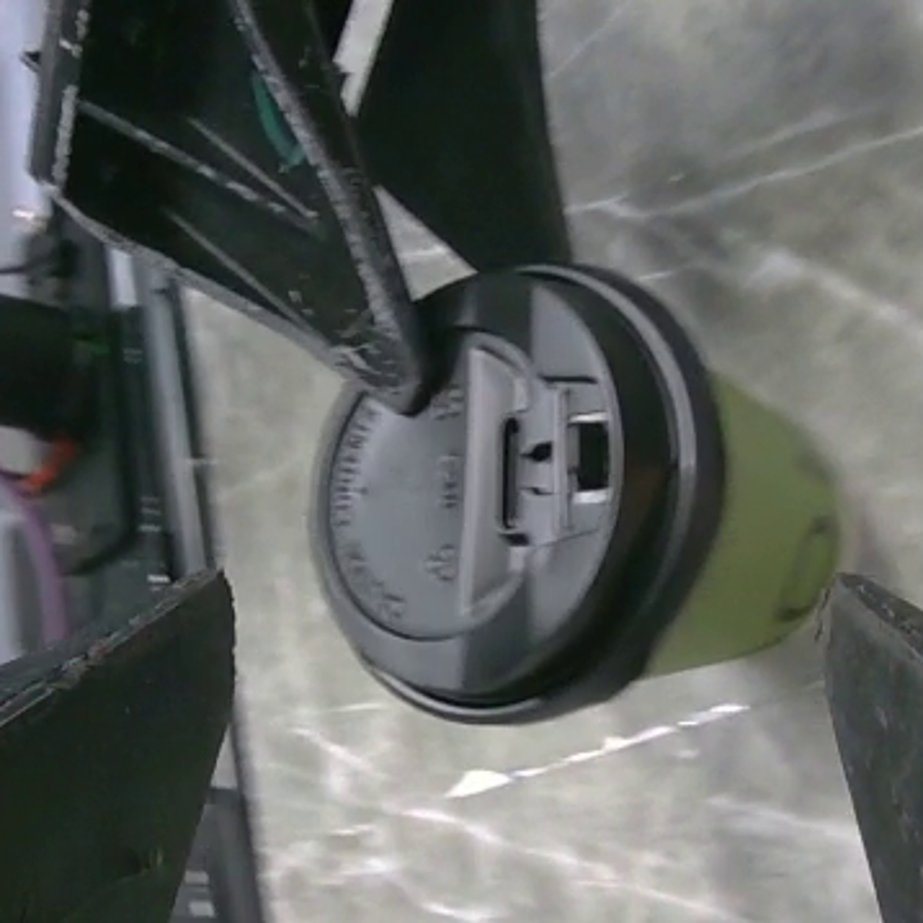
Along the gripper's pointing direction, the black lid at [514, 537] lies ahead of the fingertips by 0.023m.
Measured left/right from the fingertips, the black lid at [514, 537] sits 0.004m left.
